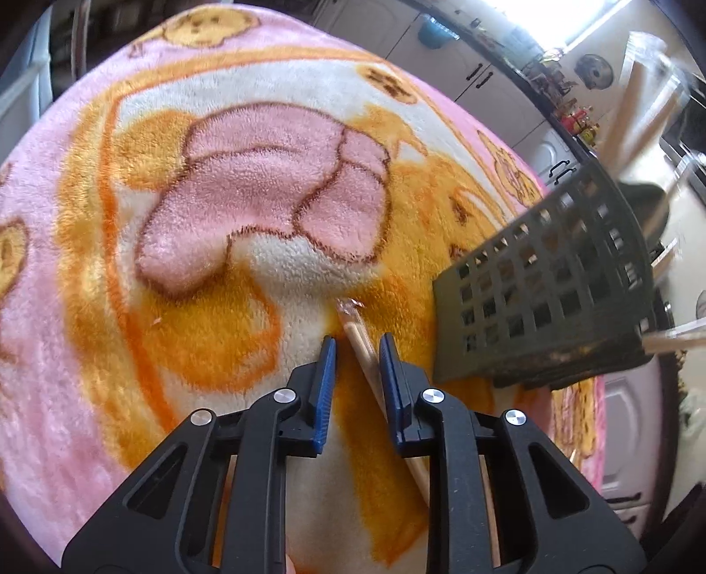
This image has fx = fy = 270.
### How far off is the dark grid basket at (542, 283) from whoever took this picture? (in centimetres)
Close to 9.6 cm.

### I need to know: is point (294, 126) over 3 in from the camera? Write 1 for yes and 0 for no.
1

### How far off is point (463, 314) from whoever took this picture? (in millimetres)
That's 137 mm.

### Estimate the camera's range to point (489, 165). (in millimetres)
322 mm.

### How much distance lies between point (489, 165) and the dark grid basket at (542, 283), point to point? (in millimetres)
Estimated: 301 mm.

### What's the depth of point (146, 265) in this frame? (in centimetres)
Roughly 9.1 cm.

